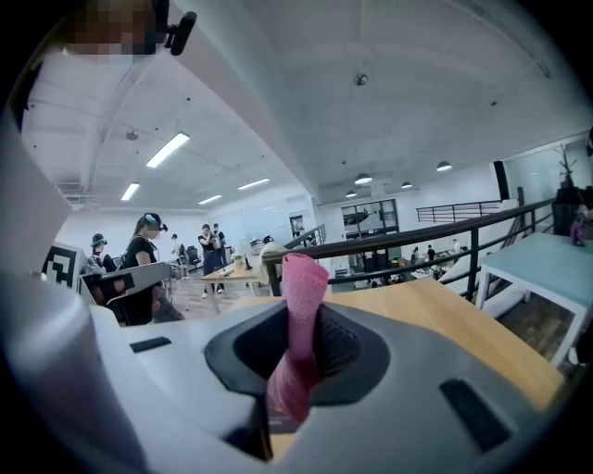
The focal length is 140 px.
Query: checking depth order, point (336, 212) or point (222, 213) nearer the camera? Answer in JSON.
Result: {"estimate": "point (222, 213)"}
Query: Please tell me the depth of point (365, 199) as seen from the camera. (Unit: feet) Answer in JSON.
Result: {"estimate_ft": 20.9}
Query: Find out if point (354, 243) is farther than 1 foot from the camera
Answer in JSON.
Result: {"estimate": true}
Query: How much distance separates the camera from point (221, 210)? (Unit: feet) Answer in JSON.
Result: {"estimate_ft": 17.7}
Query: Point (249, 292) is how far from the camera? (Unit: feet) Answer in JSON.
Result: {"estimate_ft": 8.6}
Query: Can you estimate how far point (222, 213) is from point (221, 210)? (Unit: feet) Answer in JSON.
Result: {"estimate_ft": 0.5}
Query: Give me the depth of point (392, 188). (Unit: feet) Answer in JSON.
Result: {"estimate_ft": 19.3}
